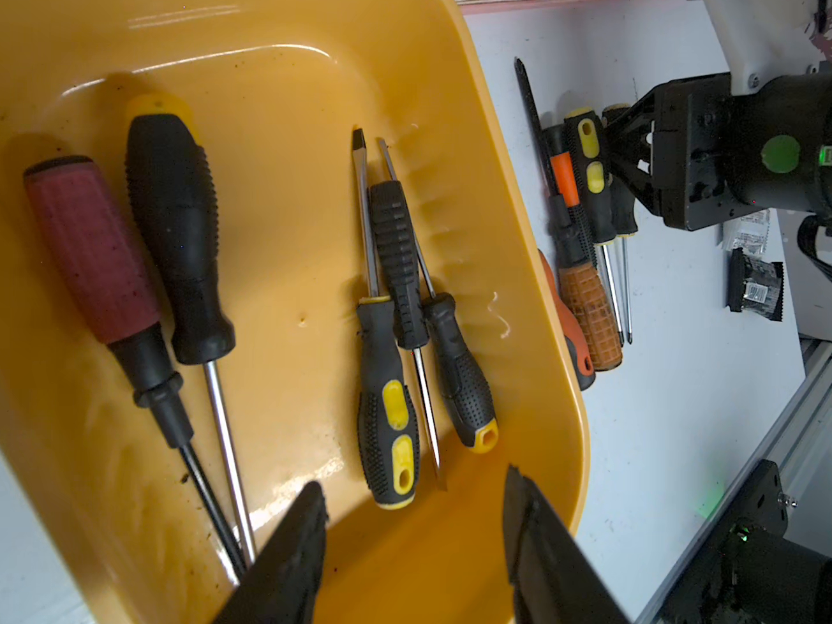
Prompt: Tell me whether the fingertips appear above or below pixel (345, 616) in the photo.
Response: The fingertips appear above pixel (345, 616) in the photo.

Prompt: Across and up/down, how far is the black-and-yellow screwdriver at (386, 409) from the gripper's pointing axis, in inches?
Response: Move the gripper 0.5 in to the left and 1.9 in down.

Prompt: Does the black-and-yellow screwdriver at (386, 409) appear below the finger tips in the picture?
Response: No.

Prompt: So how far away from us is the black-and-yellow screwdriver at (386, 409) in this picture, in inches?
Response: The depth is 7.1 in.

